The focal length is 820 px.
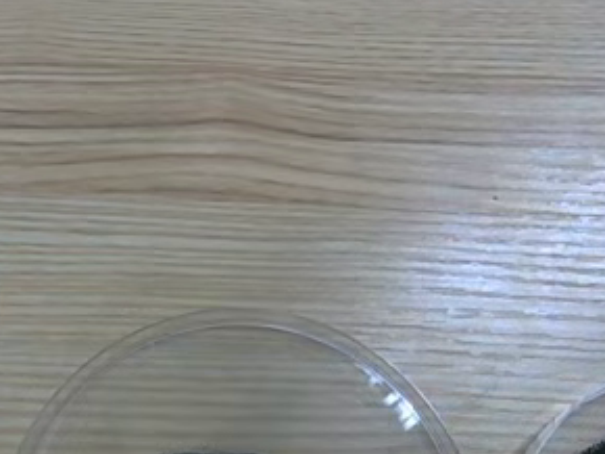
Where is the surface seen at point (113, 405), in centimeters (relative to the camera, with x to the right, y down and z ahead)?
(-4.0, 3.8, 16.8)

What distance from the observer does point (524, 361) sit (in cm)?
17.8

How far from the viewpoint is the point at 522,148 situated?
19.9 centimetres

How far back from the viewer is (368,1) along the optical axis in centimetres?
21.3

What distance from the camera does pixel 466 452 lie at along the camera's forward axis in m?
0.169

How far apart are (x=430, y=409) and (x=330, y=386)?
0.84 inches

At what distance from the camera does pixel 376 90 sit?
0.203m

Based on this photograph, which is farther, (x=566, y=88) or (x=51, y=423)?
(x=566, y=88)

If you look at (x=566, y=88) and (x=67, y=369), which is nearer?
(x=67, y=369)

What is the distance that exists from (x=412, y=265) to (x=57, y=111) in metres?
0.091

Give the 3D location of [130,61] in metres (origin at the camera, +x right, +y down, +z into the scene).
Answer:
(-0.043, -0.041, 0.202)

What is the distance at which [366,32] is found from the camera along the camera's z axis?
209 mm

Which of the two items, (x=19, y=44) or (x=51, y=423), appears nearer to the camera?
(x=51, y=423)

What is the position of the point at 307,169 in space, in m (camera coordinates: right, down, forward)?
(0.001, -0.013, 0.193)

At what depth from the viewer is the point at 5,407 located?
0.167 metres

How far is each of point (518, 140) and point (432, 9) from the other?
4.1cm

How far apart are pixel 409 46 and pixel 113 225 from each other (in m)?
0.085

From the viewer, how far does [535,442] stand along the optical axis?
170 mm

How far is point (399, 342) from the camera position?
0.178 metres

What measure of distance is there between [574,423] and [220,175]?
0.308ft

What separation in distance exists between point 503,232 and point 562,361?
3.1cm
